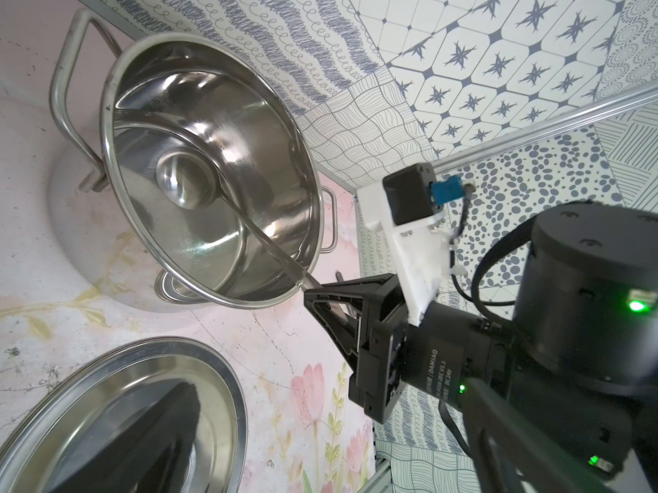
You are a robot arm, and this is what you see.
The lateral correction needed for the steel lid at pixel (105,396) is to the left.
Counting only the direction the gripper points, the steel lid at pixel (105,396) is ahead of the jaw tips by 12.5 cm.
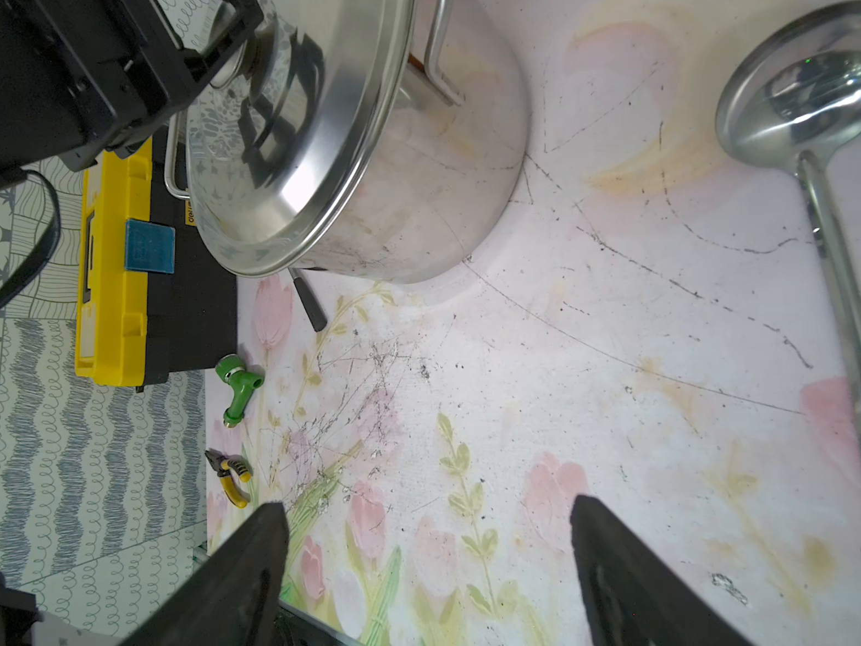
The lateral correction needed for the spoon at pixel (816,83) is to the right.
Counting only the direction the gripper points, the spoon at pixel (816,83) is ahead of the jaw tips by 14.6 cm.
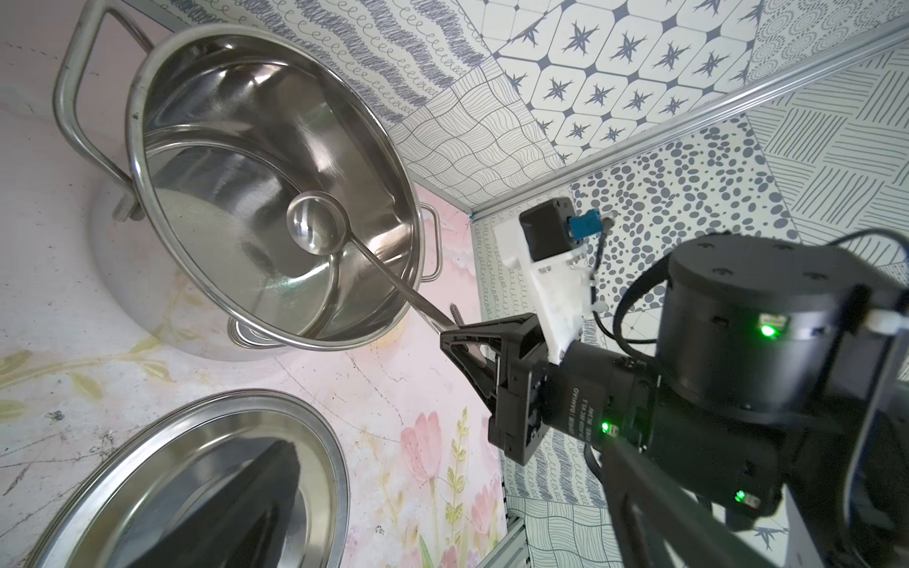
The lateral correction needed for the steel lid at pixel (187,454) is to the left.
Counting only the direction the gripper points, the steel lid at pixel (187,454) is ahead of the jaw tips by 12.8 cm.
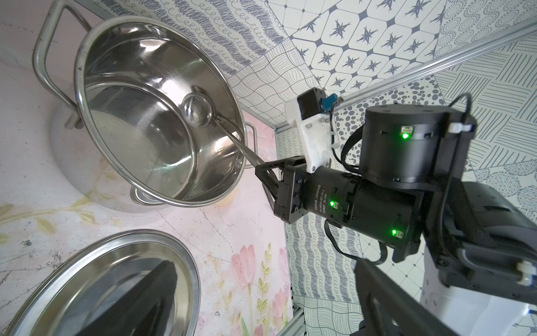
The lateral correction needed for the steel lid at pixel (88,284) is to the left.
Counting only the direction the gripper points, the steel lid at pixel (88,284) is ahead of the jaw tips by 10.6 cm.
